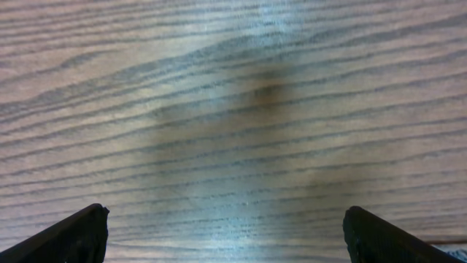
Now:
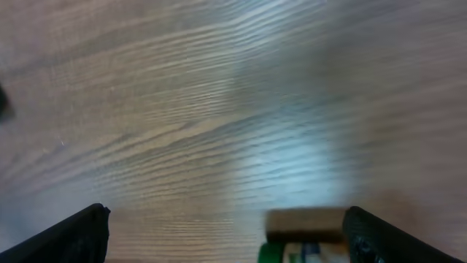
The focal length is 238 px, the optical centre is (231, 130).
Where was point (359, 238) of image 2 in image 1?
on the gripper
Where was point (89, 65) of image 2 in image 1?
out of view
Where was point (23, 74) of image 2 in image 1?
out of view
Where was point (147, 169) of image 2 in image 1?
out of view
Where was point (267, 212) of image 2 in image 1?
out of view
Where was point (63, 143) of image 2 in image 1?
out of view
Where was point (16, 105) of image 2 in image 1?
out of view
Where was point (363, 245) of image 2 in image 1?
on the gripper
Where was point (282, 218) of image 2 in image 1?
out of view
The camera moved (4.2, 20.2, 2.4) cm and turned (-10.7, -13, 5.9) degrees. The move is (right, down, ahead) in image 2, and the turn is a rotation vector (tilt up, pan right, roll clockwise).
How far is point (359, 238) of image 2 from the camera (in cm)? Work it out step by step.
In image 1: it moves with the camera, so can't triangulate
Estimated depth ≈ 8.5 cm
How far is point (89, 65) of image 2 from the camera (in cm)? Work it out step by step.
In image 1: out of view, so can't triangulate
Estimated depth ≈ 21.7 cm
